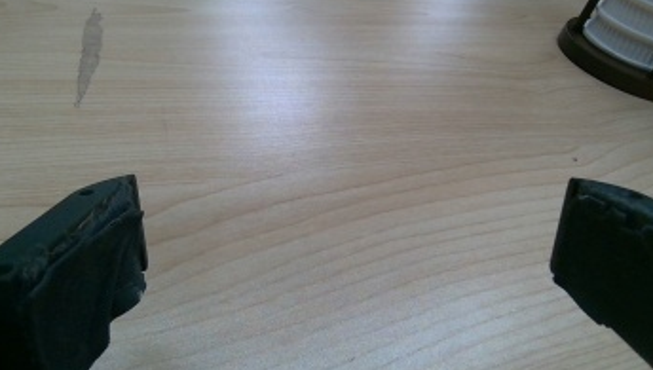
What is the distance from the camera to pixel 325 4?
29.2 centimetres

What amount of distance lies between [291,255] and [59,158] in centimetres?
9.6

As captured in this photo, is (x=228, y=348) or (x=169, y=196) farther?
(x=169, y=196)

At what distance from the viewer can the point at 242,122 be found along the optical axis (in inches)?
7.28

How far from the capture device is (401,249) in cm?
15.2

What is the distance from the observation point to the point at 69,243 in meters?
0.06

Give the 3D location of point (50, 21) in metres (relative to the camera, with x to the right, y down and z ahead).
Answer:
(-0.149, -0.088, 0.213)

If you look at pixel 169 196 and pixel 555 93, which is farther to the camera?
pixel 555 93

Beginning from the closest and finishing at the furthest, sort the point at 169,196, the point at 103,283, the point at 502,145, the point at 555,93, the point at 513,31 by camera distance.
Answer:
the point at 103,283
the point at 169,196
the point at 502,145
the point at 555,93
the point at 513,31

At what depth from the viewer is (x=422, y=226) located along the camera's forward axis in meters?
0.16

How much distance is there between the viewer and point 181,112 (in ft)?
0.60

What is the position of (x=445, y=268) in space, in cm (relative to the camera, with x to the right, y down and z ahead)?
(4.2, 3.0, 15.0)

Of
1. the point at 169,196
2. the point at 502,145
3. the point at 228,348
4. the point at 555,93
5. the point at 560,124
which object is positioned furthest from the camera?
the point at 555,93

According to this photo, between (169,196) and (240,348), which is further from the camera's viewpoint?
(169,196)

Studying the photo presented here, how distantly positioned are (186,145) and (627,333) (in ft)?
0.50

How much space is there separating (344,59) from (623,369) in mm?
190

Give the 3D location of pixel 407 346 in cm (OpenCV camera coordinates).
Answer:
(2.4, 4.9, 12.7)

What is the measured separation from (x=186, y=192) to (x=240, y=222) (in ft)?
0.08

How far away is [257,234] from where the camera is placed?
144 millimetres

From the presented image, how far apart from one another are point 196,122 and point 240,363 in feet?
0.35

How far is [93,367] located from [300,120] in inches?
5.08

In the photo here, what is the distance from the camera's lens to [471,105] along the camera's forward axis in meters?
0.23

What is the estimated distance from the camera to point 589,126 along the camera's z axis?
24.2 cm
